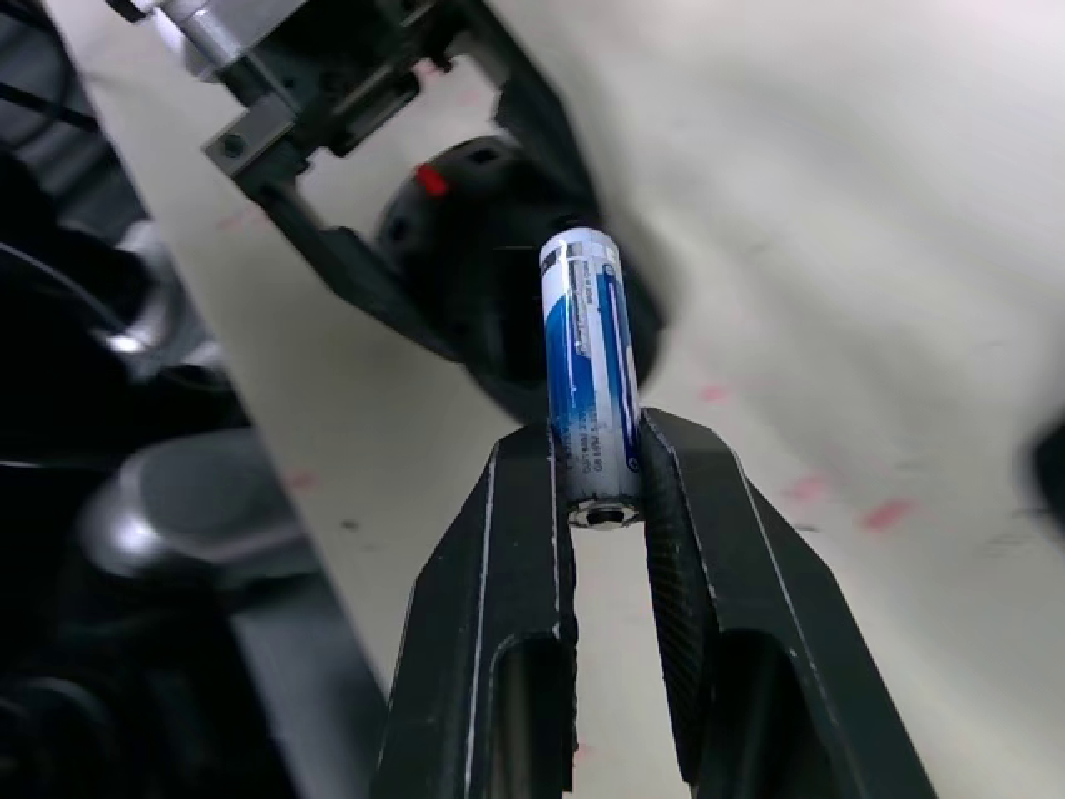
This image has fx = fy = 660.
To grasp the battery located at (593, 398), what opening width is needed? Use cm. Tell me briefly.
The breadth of the battery located at (593, 398) is about 1.4 cm.
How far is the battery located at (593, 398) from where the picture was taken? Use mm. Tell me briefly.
Looking through the camera, the battery located at (593, 398) is about 98 mm away.
